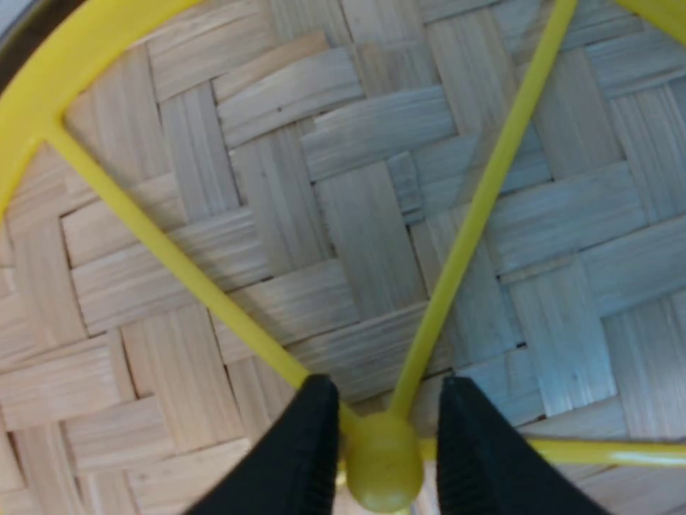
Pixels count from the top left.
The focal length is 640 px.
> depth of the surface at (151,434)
12.0 centimetres, roughly.
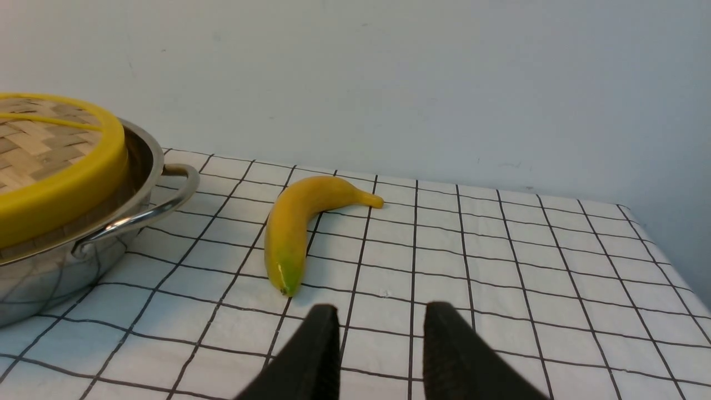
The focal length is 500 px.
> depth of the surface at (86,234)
31.5 centimetres, roughly.
